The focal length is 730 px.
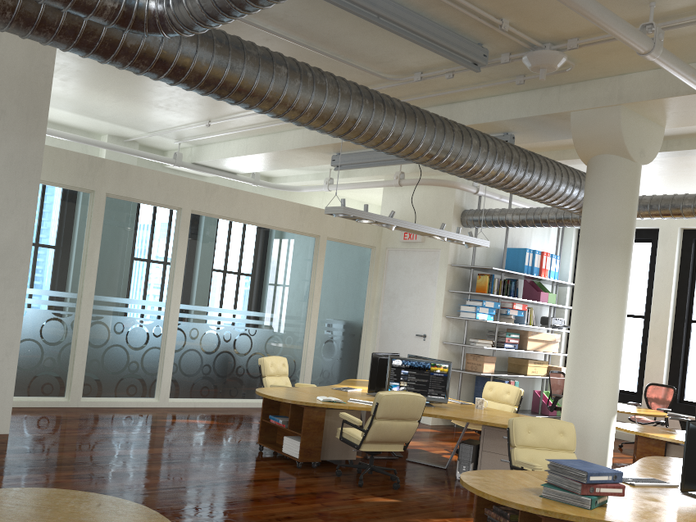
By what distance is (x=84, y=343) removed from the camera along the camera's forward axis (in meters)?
9.65

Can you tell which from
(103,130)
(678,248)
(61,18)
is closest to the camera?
(61,18)

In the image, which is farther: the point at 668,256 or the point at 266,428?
the point at 668,256

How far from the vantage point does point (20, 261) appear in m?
7.47

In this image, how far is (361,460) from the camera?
29.2 feet

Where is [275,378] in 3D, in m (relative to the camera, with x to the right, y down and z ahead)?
(-1.00, 1.63, 10.06)

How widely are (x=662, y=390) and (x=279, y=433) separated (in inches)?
302

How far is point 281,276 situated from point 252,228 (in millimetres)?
1035

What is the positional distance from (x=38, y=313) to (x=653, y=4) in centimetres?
764

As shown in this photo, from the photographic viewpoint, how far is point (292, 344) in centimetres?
1260

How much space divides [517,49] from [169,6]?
406cm

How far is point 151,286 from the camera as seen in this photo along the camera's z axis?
1050cm

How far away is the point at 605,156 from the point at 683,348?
24.0ft

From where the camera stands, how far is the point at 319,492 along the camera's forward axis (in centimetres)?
705

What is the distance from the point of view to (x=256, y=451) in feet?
27.9

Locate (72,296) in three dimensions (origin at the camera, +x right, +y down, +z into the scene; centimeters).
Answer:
(-379, 49, 959)

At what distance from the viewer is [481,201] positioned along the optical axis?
13630 millimetres

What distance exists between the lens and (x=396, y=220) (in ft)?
30.1

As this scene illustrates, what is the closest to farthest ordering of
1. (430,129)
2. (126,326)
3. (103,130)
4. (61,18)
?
(61,18) → (430,129) → (126,326) → (103,130)

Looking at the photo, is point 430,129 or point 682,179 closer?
point 430,129

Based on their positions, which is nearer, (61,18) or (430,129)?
(61,18)

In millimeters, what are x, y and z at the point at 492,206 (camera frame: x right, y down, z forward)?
(2556, -989, 13865)

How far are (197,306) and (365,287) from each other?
151 inches
